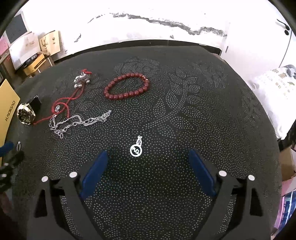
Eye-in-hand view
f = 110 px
Along the camera's viewing axis, the silver charm located at (82, 80) is 0.173 m out.
From where the picture was taken, the dark dotted cloth located at (185, 114) is about 0.142 m away.
In the depth comparison of the spot at (97, 74) and the round silver pendant located at (136, 149), the closer one is the round silver pendant located at (136, 149).
By my estimate, the spot at (60, 110) is 0.149 m from the camera.
The distance between the lens and the spot at (144, 144) is 0.122 m.
